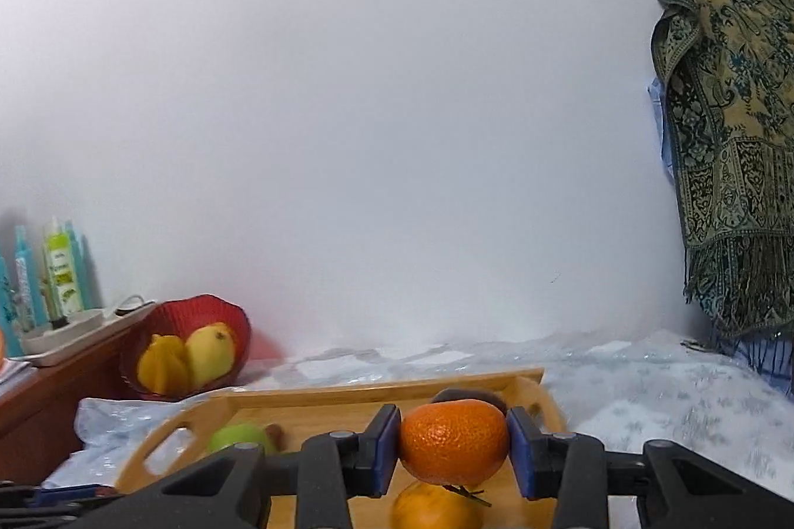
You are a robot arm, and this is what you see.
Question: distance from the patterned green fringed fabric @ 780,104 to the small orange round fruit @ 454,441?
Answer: Going straight from the patterned green fringed fabric @ 780,104 to the small orange round fruit @ 454,441 covers 741 mm.

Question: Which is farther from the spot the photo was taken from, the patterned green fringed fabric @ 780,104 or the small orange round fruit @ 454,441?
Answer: Measured from the camera, the farther of the patterned green fringed fabric @ 780,104 and the small orange round fruit @ 454,441 is the patterned green fringed fabric.

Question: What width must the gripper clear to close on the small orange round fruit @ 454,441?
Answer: The small orange round fruit @ 454,441 measures 30 mm across.

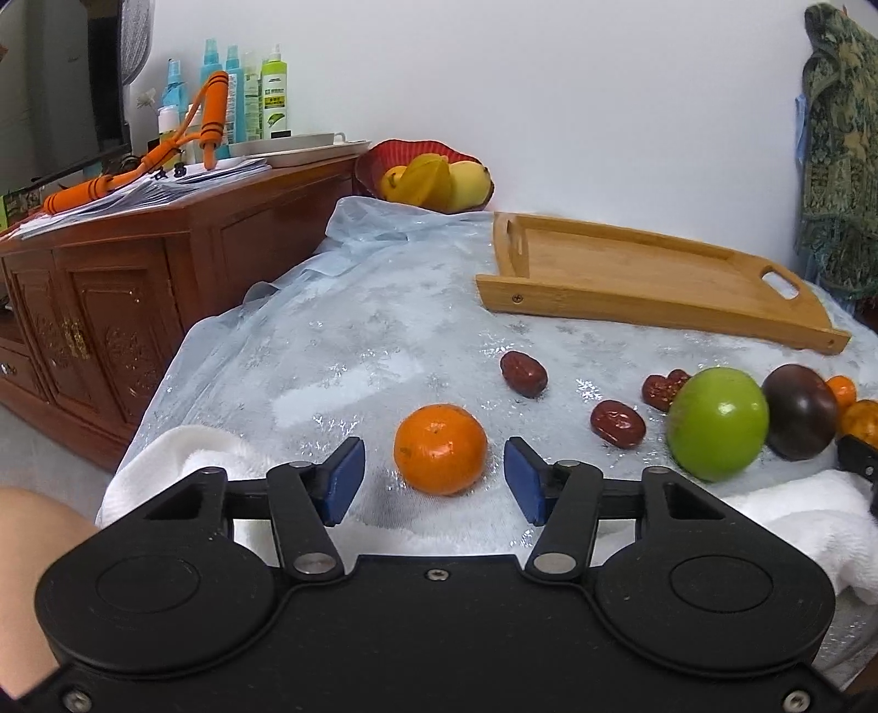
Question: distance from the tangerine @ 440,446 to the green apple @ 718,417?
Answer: Going straight from the tangerine @ 440,446 to the green apple @ 718,417 covers 132 mm.

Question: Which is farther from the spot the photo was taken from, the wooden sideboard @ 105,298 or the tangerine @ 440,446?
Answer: Measured from the camera, the farther of the wooden sideboard @ 105,298 and the tangerine @ 440,446 is the wooden sideboard.

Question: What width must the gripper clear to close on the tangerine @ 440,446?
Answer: The tangerine @ 440,446 measures 40 mm across.

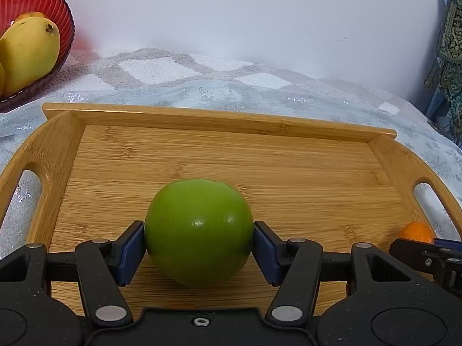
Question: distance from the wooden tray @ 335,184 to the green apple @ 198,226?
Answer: Going straight from the wooden tray @ 335,184 to the green apple @ 198,226 covers 171 mm.

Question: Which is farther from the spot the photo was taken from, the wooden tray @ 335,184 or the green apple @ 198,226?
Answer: Measured from the camera, the farther of the wooden tray @ 335,184 and the green apple @ 198,226 is the wooden tray.

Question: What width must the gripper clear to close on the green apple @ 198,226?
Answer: The green apple @ 198,226 measures 49 mm across.

